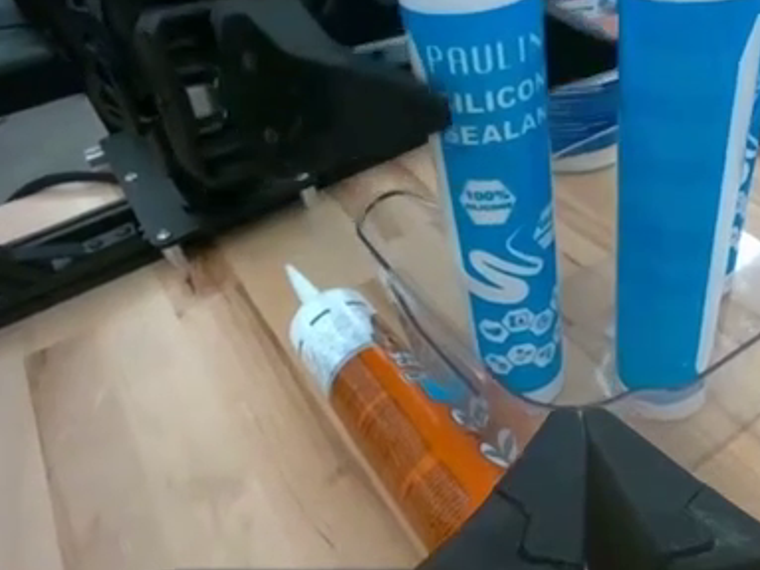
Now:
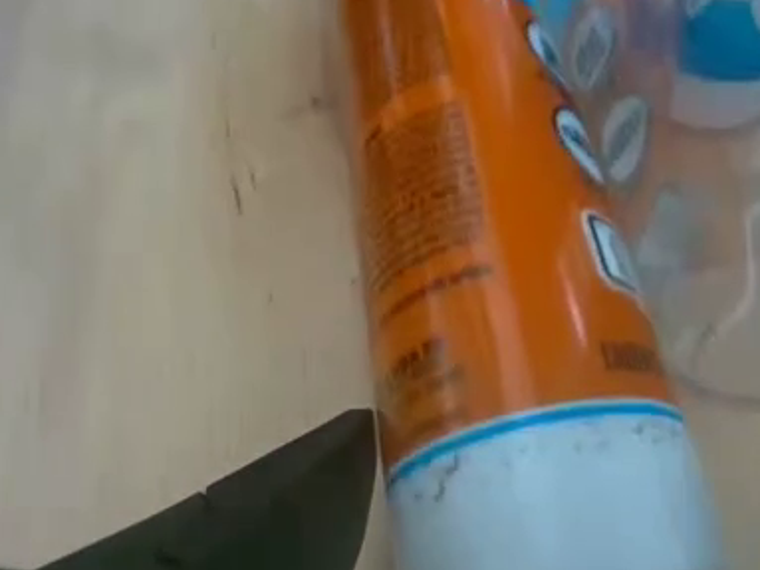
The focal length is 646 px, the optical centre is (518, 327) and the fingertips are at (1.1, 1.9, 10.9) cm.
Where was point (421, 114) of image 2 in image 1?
[429, 471]
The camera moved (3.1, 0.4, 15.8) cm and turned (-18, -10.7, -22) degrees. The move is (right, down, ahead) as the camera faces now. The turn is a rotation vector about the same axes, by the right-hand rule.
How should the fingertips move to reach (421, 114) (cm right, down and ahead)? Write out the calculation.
Match in image 1: (429, 471)
Lens distortion: small
With the camera's turn undone = (429, 471) rotated by (18, 10.7, 22) degrees = (541, 250)
Disparity in y = 250 - 114 = 136 px
Pixels from centre = 250 - 327 = -77 px
Depth = (focal length · move down - pixels from centre · move ahead) / disparity = (646 · 0.4 - (-77) · 15.8) / 136 = (258.4 - (-1216.6)) / 136 = 1475 / 136 = 10.8 cm
Right of the camera = (x - centre x) · depth / focal length = (421 - 518) · 10.8 / 646 = -1.6 cm
Down from the camera = (y - centre y) · depth / focal length = (114 - 327) · 10.8 / 646 = -3.6 cm
Offset = (right, down, depth) - fingertips = (-1.6, -3.6, 10.8) - (1.1, 1.9, 10.9) = (-2.7, -5.5, -0.1) cm
Between the fingers? no
